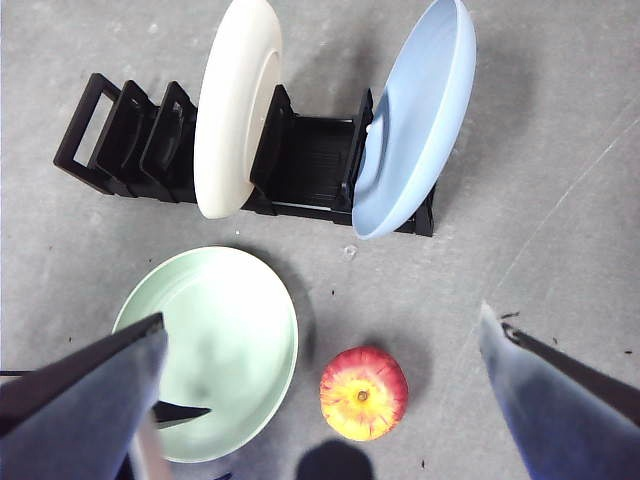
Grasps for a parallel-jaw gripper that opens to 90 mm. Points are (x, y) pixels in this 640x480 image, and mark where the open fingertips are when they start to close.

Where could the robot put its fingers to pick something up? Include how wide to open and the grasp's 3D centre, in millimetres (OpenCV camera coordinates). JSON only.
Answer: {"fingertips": [[365, 453], [369, 337]], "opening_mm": 89, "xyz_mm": [32, 126, 367]}

